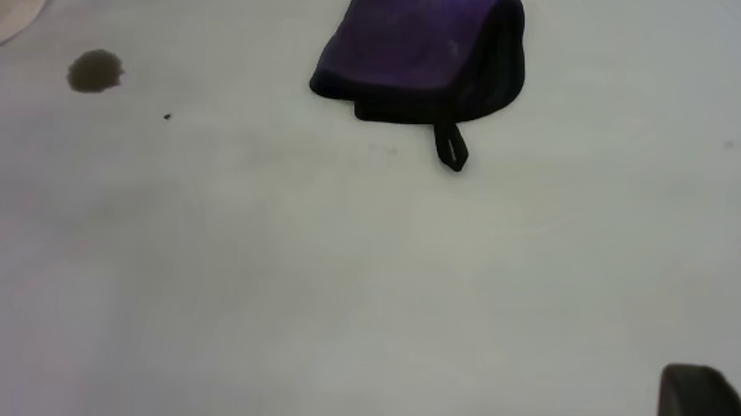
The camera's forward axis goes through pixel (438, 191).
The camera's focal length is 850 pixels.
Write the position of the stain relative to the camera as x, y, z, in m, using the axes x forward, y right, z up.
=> 0.584, -0.234, 0.083
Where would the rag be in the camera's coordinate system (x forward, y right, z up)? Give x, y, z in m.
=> 0.579, -0.013, 0.092
